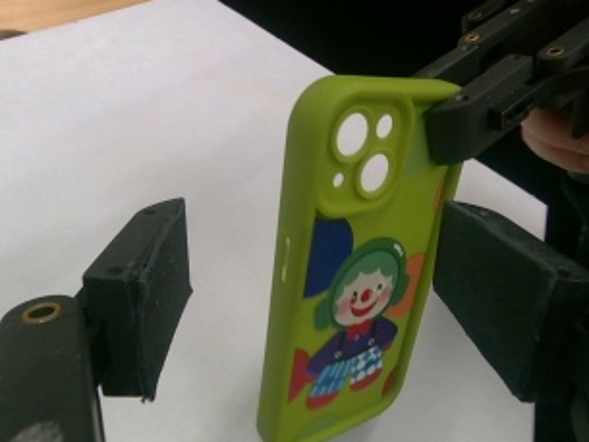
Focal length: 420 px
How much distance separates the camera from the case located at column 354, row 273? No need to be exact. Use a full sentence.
The case located at column 354, row 273 sits 6 inches from the camera.
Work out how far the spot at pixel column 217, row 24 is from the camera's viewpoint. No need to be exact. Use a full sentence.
From where the picture was taken, the spot at pixel column 217, row 24 is about 19 inches away.
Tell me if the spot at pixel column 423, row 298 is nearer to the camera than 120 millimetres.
No
